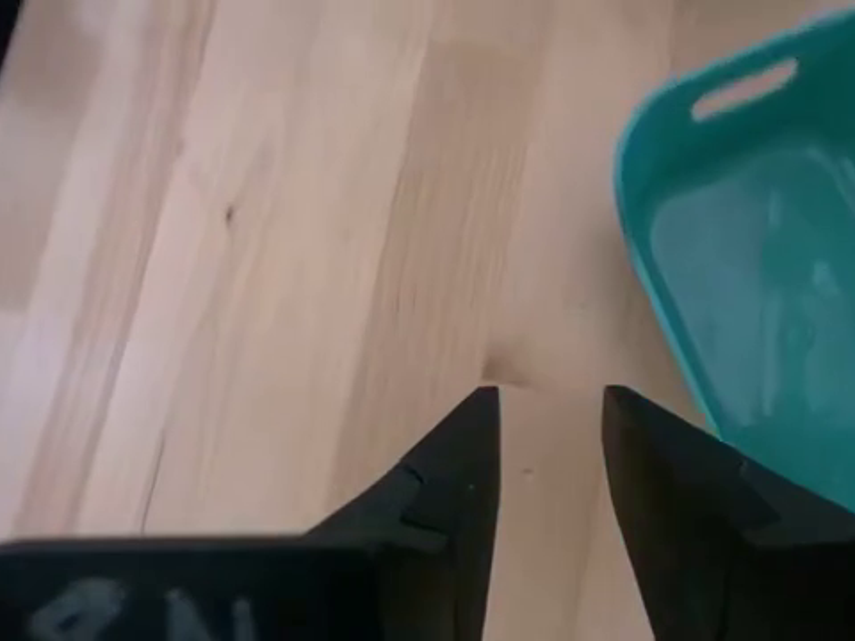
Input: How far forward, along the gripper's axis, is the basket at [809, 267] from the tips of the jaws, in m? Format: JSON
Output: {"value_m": 0.095}
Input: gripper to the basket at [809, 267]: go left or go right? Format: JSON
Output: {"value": "right"}
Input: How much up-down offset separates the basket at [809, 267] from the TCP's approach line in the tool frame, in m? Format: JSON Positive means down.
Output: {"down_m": -0.004}
